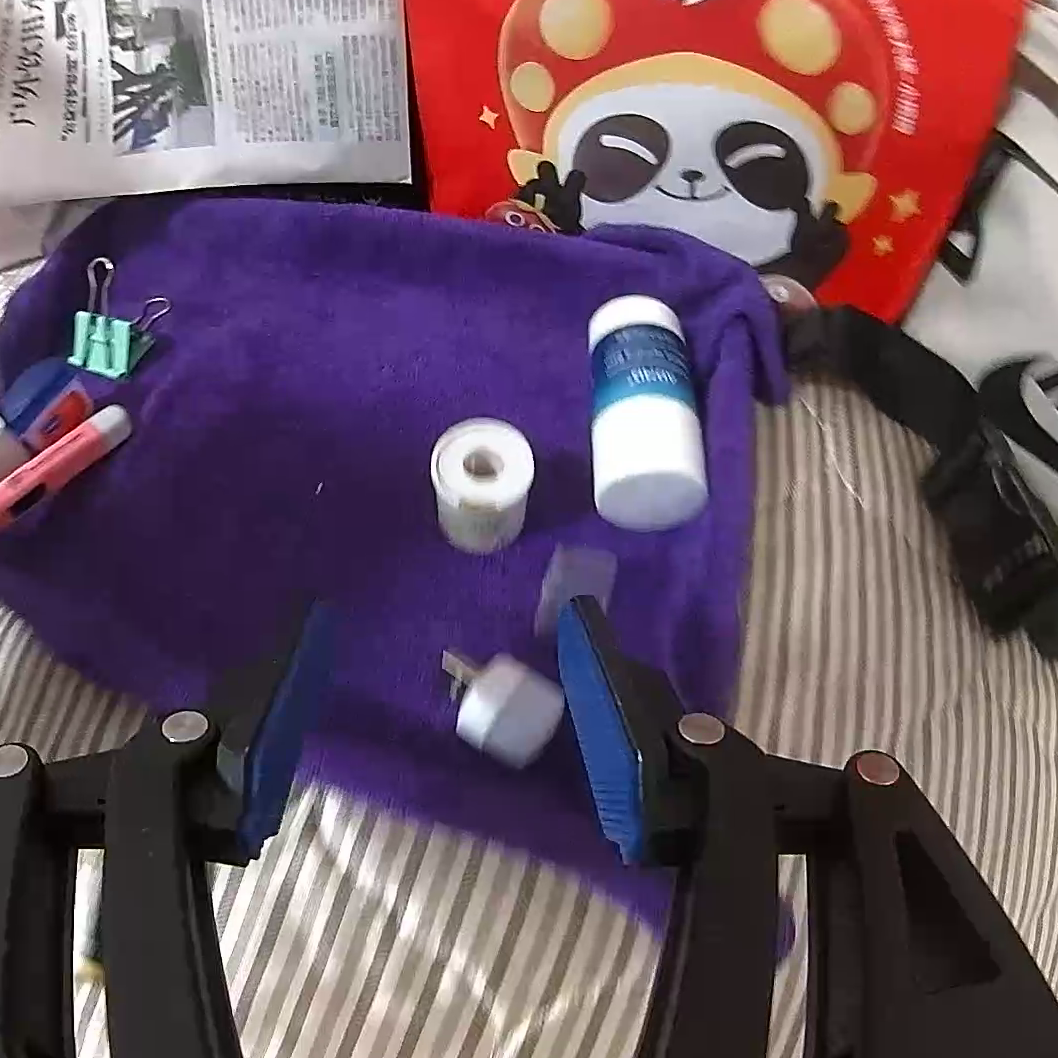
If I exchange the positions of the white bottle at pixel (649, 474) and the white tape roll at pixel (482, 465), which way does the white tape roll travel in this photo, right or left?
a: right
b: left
a: right
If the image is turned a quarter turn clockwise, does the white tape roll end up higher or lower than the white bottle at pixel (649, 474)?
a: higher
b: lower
a: higher
